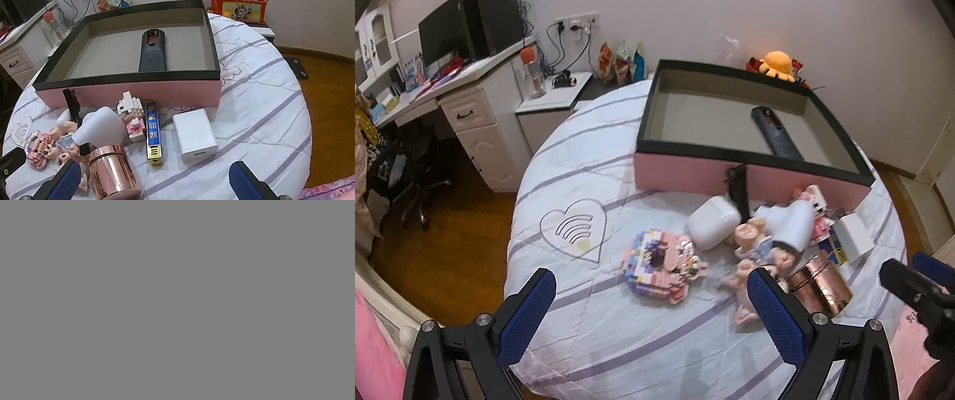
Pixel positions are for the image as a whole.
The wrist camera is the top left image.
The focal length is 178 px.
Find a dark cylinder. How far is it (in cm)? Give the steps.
Pixel: (153, 53)
Opposite edges: (140, 51), (165, 50)
Size in pixels = √((165 - 140)² + (51 - 50)²) = 25 px
Physical size ≈ 4.3 cm
Distance from the camera = focal length × physical size / size in pixels = 178 × 4.3 / 25 = 30.6 cm
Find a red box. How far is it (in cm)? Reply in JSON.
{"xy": [239, 8], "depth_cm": 82.3}
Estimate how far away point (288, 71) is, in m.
0.229
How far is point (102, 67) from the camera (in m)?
0.308
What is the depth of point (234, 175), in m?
0.097
